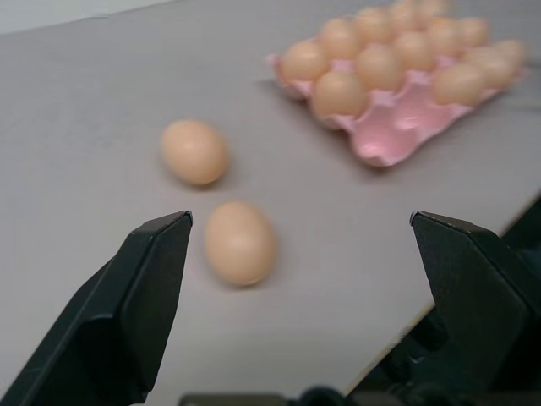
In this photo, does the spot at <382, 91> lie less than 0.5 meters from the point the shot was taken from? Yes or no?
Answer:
yes
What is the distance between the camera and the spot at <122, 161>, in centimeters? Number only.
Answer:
22.5
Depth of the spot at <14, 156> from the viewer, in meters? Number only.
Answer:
0.216
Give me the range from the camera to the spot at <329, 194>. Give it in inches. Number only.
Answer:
9.1
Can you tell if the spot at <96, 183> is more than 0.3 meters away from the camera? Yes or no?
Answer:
no
